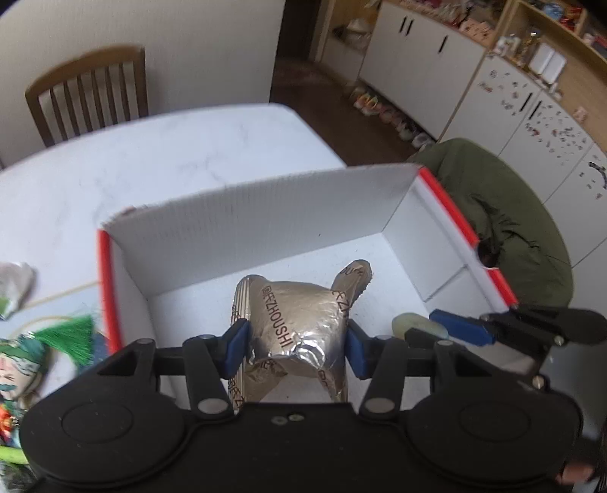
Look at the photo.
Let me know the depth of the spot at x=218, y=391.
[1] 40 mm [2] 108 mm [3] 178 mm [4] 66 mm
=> 4
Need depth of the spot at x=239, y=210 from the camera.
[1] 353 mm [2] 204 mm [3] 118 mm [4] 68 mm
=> 2
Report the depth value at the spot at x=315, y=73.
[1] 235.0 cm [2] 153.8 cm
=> 1
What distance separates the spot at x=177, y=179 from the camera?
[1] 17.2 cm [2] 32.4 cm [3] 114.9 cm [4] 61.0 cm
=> 2
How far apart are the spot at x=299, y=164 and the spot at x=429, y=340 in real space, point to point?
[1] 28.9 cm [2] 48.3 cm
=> 1
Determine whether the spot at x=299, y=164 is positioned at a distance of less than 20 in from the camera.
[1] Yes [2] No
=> 1
